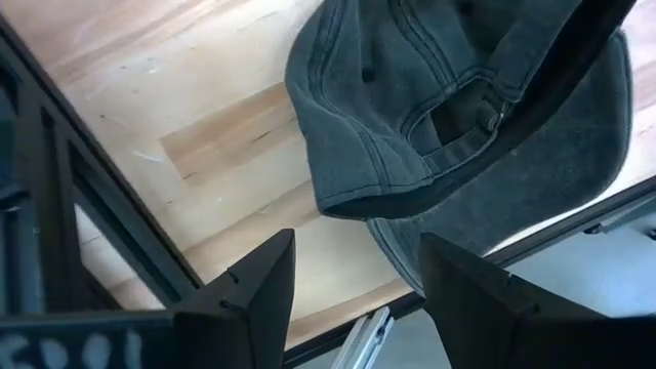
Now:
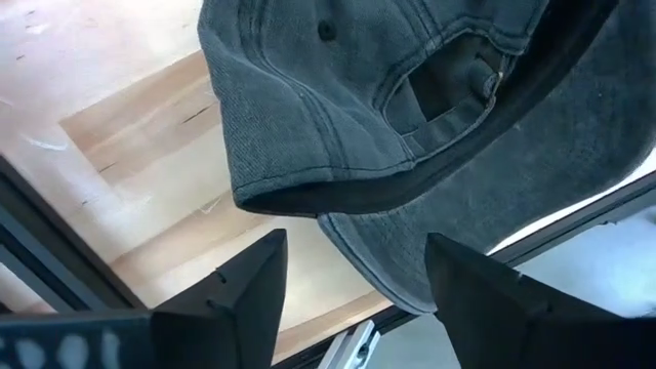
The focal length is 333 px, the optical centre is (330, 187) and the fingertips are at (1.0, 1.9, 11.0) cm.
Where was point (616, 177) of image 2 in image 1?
[591, 195]
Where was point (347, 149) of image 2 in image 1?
[388, 171]
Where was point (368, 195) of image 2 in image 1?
[399, 204]
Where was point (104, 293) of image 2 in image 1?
[179, 275]
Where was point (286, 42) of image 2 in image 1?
[339, 85]
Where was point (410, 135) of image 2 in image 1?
[429, 157]
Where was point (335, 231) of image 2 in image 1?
[378, 231]
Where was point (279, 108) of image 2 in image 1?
[346, 142]
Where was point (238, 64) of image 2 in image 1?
[313, 107]
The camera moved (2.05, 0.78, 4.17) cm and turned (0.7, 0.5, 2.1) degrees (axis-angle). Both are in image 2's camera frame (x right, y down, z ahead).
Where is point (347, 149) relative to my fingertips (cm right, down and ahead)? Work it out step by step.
In image 1: (388, 171)
Lens distortion: small
Without the rotation = (388, 171) rotated by (-0.7, -0.5, -2.1) degrees = (384, 173)
Disparity in x = 384 − 347 = 37 px
Pixels from centre = 384 − 330 = 54 px
Depth = (focal length × move right − pixels from centre × move ahead) / disparity = (333 × 2.05 − 54 × 4.17) / 37 = (682.65 − 225.18) / 37 = 457.47 / 37 = 12.4 cm
Right of the camera = (x − centre x) × depth / focal length = (347 − 330) × 12.4 / 333 = 0.6 cm
Down from the camera = (y − centre y) × depth / focal length = (149 − 187) × 12.4 / 333 = -1.4 cm
From the fingertips = (right, down, depth) − fingertips = (0.6, -1.4, 12.4) − (1.0, 1.9, 11.0) = (-0.4, -3.3, 1.4) cm
Between the fingers? no
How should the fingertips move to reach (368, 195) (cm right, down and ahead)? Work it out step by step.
In image 1: (399, 204)
Lens distortion: small
Without the rotation = (399, 204) rotated by (-0.7, -0.5, -2.1) degrees = (397, 206)
Disparity in x = 397 − 368 = 29 px
Pixels from centre = 397 − 330 = 67 px
Depth = (focal length × move right − pixels from centre × move ahead) / disparity = (333 × 2.05 − 67 × 4.17) / 29 = (682.65 − 279.39) / 29 = 403.26 / 29 = 13.9 cm
Right of the camera = (x − centre x) × depth / focal length = (368 − 330) × 13.9 / 333 = 1.6 cm
Down from the camera = (y − centre y) × depth / focal length = (195 − 187) × 13.9 / 333 = 0.3 cm
From the fingertips = (right, down, depth) − fingertips = (1.6, 0.3, 13.9) − (1.0, 1.9, 11.0) = (0.6, -1.6, 2.9) cm
Between the fingers? no
